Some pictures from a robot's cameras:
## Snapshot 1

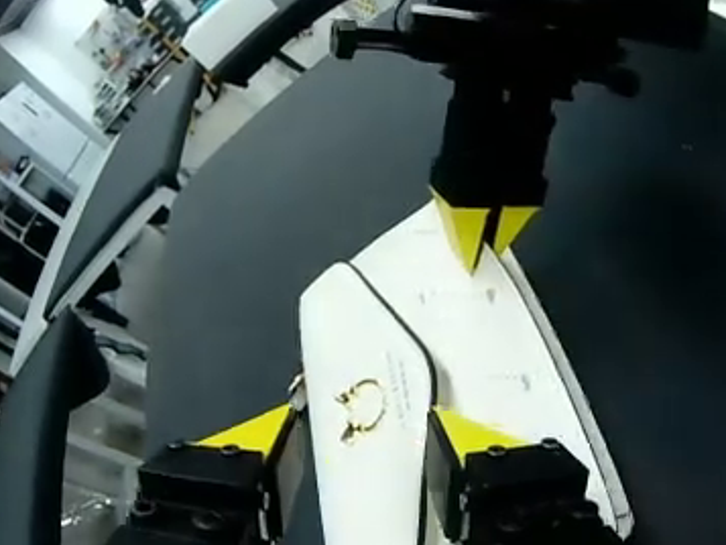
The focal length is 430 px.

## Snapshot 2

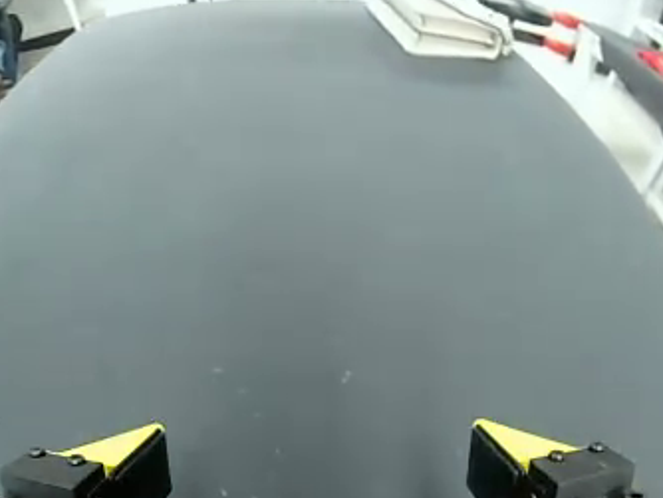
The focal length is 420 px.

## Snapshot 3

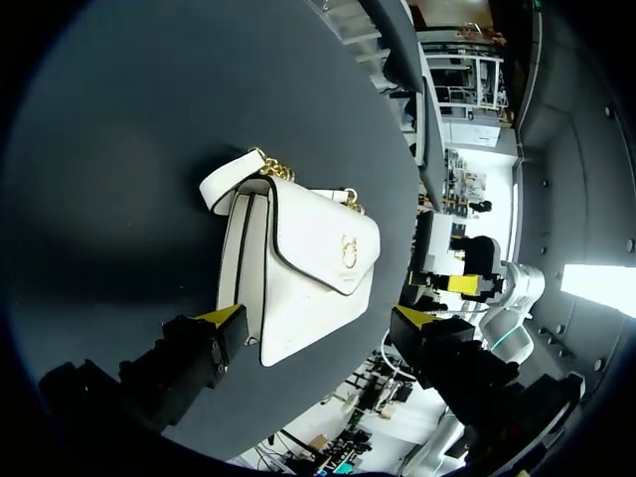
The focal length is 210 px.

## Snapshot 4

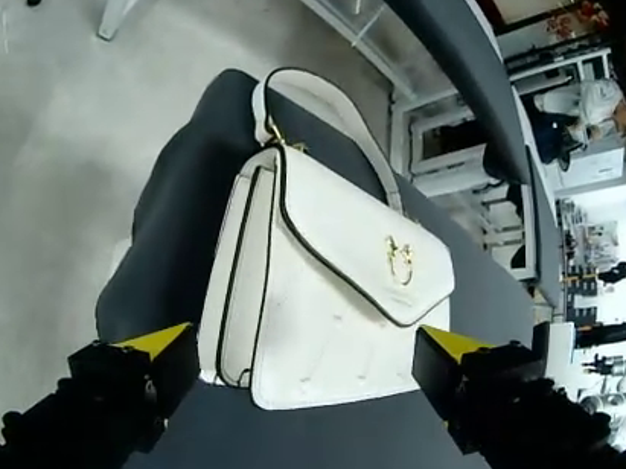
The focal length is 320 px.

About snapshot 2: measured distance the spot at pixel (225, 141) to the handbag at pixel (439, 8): 14.6 inches
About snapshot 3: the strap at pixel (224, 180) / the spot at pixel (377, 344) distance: 28.1 inches
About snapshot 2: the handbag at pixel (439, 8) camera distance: 19.1 inches
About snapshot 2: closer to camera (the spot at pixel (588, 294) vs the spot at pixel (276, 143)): the spot at pixel (588, 294)
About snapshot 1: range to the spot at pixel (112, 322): 54.9 inches
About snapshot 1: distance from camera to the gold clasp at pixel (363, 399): 7.9 inches
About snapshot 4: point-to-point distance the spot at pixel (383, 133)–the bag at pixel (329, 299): 70.8 inches
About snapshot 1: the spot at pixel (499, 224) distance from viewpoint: 7.6 inches
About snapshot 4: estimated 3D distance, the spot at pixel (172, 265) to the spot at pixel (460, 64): 33.3 inches
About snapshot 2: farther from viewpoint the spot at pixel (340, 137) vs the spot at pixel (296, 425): the spot at pixel (340, 137)
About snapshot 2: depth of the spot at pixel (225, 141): 12.5 inches
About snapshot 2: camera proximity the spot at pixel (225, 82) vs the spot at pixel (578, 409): the spot at pixel (578, 409)
